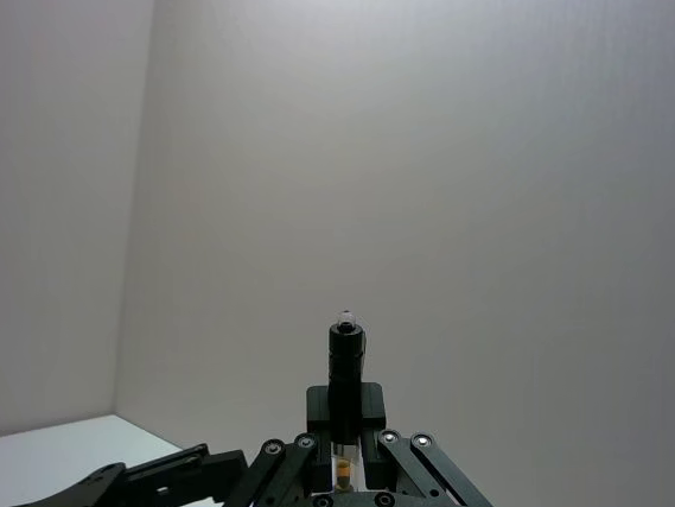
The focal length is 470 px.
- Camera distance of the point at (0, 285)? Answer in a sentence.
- I'd estimate 65.7 cm.
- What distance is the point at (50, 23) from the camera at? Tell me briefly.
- Looks like 67.5 cm.
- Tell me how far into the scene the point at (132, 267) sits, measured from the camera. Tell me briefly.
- Roughly 83.2 cm from the viewpoint.
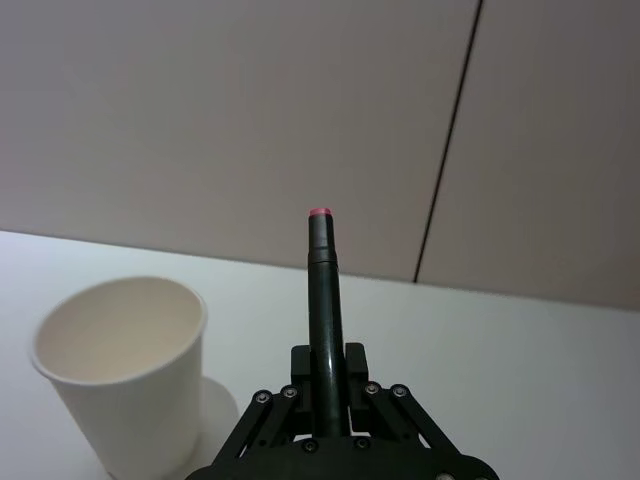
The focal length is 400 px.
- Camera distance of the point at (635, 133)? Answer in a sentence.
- I'd estimate 34.8 cm.
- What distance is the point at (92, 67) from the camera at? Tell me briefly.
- Looks like 37.9 cm.
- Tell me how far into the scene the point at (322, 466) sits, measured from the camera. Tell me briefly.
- Roughly 11.0 cm from the viewpoint.
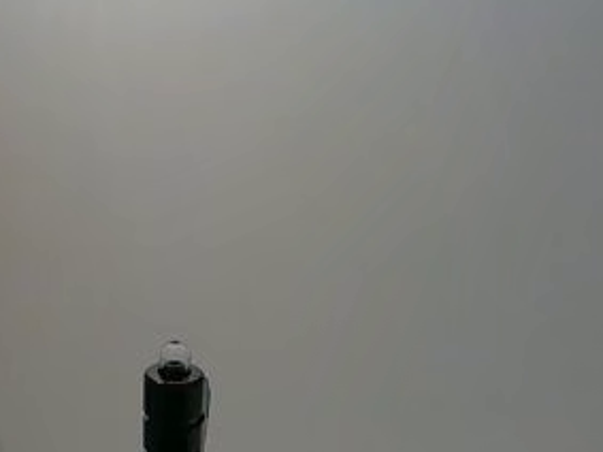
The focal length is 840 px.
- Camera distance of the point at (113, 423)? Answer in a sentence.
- I'd estimate 73.5 cm.
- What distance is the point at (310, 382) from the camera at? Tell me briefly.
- Looks like 61.8 cm.
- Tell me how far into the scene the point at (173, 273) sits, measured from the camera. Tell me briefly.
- Roughly 67.6 cm from the viewpoint.
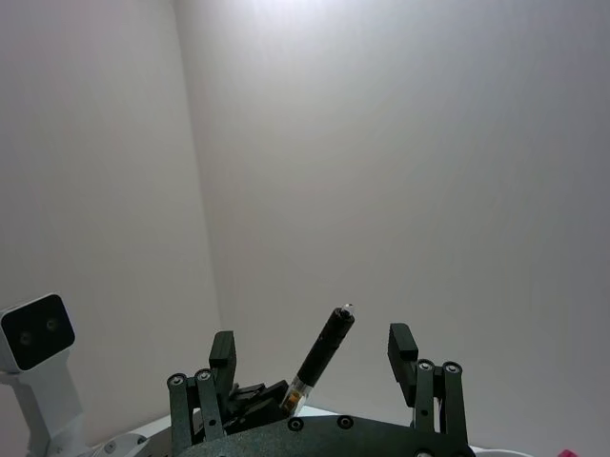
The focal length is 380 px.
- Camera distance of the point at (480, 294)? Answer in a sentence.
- I'd estimate 49.9 cm.
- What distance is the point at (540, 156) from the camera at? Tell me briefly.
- Looks like 43.5 cm.
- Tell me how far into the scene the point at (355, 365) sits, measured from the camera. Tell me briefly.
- Roughly 65.1 cm from the viewpoint.
